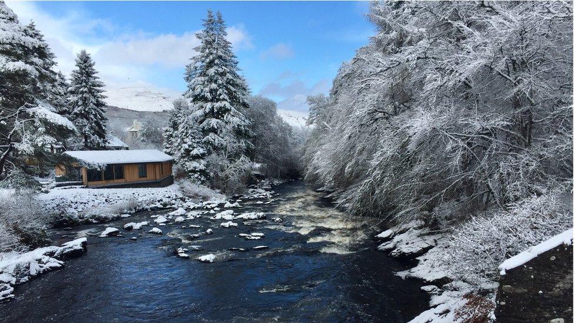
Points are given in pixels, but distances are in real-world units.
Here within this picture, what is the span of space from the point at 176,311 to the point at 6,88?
14.8 metres

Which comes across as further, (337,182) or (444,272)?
(337,182)

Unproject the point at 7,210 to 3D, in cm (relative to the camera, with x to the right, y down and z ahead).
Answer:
(-1270, 222, 1355)

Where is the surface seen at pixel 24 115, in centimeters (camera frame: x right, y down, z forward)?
(-1371, -239, 1558)

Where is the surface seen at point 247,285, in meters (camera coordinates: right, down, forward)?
(-1.41, 4.40, 10.57)

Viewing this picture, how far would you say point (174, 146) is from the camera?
1303 inches

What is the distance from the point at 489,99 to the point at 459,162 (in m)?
2.79

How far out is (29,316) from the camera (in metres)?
8.64

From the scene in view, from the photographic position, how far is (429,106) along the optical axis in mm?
11156

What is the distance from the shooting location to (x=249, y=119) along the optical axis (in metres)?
34.8

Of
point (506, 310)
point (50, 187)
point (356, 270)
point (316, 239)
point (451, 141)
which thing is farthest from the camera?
point (50, 187)

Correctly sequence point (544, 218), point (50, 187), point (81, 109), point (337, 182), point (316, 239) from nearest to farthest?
point (544, 218)
point (316, 239)
point (337, 182)
point (50, 187)
point (81, 109)

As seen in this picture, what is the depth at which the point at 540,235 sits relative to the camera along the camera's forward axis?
5781 millimetres

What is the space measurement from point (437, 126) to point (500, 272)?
16.2 ft

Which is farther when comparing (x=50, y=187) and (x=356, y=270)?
(x=50, y=187)

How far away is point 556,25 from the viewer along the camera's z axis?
27.7 ft

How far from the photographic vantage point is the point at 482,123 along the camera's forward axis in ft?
28.9

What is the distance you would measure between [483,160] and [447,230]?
4297 mm

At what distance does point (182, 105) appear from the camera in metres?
33.8

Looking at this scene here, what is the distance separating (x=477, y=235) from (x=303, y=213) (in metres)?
15.0

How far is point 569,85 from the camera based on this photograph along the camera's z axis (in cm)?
807

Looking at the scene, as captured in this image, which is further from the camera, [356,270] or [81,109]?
[81,109]

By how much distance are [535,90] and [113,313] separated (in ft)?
44.6
